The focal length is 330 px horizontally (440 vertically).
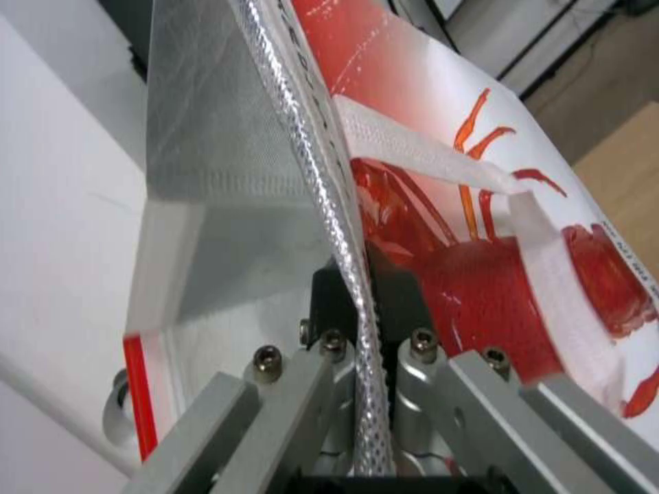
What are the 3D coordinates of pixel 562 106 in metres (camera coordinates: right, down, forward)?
(1.530, -0.691, 2.135)

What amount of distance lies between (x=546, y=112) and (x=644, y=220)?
84.06 inches

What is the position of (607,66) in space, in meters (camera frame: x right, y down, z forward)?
(1.717, -0.838, 2.012)

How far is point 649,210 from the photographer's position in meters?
0.491

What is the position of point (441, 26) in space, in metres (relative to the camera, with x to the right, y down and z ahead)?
(0.724, -1.051, 2.086)

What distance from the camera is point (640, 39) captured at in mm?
1917

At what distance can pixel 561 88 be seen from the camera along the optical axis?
2.271 m

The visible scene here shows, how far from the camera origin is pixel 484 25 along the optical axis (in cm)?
233.2

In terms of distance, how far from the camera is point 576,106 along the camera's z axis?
2031mm

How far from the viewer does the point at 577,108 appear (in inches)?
78.93

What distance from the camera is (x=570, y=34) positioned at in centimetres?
228.9

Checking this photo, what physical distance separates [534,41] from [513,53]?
14.0cm

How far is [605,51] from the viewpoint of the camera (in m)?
2.121

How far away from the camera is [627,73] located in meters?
1.847
